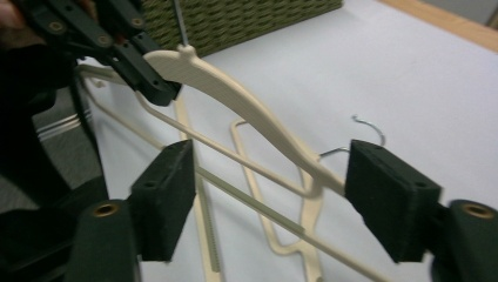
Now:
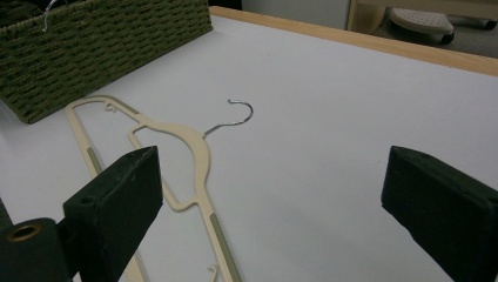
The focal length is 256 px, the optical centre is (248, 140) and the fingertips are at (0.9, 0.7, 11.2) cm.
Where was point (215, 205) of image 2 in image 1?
[323, 265]
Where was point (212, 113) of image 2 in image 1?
[331, 127]
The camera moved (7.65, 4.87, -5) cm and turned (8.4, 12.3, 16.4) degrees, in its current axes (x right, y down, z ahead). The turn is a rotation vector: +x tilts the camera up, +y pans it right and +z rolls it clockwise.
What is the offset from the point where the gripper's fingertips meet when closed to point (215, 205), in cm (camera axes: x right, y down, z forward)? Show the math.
Match in image 1: (323, 265)
Lens distortion: small
Without the rotation = (323, 265) rotated by (-8.4, -12.3, -16.4) degrees = (308, 286)
Parallax in x = 308 − 215 = 93 px
Pixels from centre = 308 − 248 = 60 px
Depth = (focal length × move right − pixels from centre × move ahead) ÷ parallax = (256 × 7.65 − 60 × (-5)) ÷ 93 = (1958.4 − (-300)) ÷ 93 = 2258.4 ÷ 93 = 24.3 cm
Right of the camera = (x − centre x) × depth ÷ focal length = (215 − 248) × 24.3 ÷ 256 = -3.1 cm
Down from the camera = (y − centre y) × depth ÷ focal length = (205 − 140) × 24.3 ÷ 256 = 6.2 cm
From the fingertips = (right, down, depth) − fingertips = (-3.1, 6.2, 24.3) − (0.9, 0.7, 11.2) = (-4.0, 5.5, 13.1) cm
Would the fingertips close on that exact spot? no
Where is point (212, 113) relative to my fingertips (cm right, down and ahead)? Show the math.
Match in image 1: (331, 127)
Lens distortion: small
Without the rotation = (331, 127) rotated by (-8.4, -12.3, -16.4) degrees = (272, 150)
Parallax in x = 272 − 212 = 60 px
Pixels from centre = 272 − 248 = 24 px
Depth = (focal length × move right − pixels from centre × move ahead) ÷ parallax = (256 × 7.65 − 24 × (-5)) ÷ 60 = (1958.4 − (-120)) ÷ 60 = 2078.4 ÷ 60 = 34.6 cm
Right of the camera = (x − centre x) × depth ÷ focal length = (212 − 248) × 34.6 ÷ 256 = -4.9 cm
Down from the camera = (y − centre y) × depth ÷ focal length = (113 − 140) × 34.6 ÷ 256 = -3.6 cm
From the fingertips = (right, down, depth) − fingertips = (-4.9, -3.6, 34.6) − (0.9, 0.7, 11.2) = (-5.8, -4.3, 23.4) cm
Would the fingertips close on that exact spot? no
